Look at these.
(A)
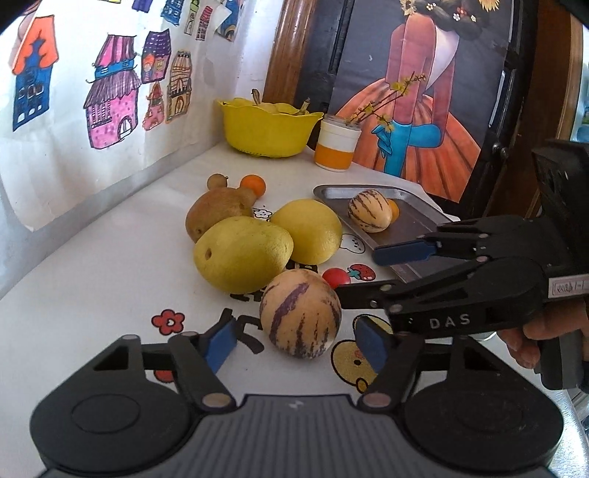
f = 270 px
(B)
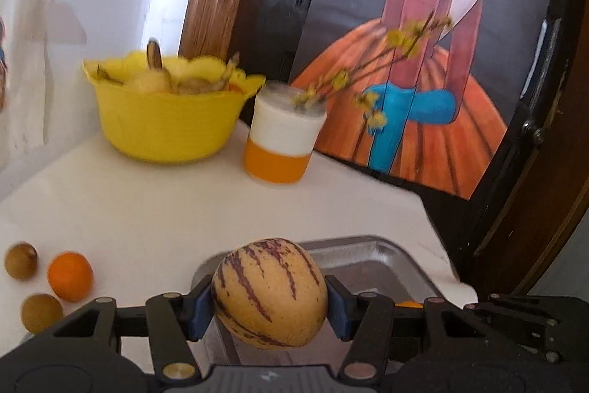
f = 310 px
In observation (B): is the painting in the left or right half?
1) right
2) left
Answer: 1
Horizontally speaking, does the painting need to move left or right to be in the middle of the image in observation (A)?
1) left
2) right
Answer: 2
